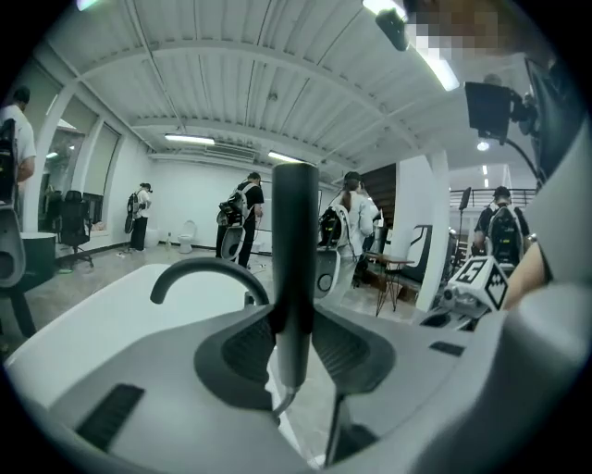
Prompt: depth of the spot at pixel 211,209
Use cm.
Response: 332.2 centimeters.

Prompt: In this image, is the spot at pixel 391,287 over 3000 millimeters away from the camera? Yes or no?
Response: No.

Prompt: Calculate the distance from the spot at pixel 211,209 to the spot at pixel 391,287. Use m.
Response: 4.281 meters.

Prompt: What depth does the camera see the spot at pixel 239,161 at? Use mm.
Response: 3110 millimeters.

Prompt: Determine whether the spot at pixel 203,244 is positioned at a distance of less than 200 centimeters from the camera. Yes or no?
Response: No.

